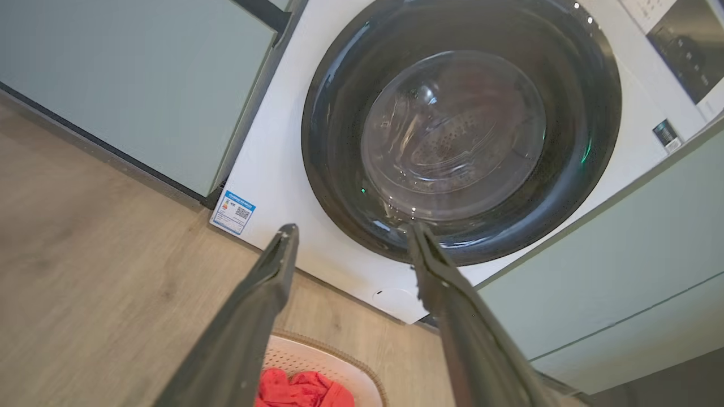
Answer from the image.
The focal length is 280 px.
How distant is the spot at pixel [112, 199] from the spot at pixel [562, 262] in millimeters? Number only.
982
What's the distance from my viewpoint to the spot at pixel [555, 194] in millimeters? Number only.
465
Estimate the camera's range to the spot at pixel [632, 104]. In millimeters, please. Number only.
395
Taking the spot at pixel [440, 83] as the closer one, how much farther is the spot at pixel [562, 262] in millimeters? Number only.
187
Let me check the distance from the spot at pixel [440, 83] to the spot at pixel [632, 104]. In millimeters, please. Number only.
287
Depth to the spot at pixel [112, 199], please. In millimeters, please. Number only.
563
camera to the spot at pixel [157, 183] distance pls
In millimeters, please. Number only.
649
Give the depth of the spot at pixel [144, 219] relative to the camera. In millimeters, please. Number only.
577
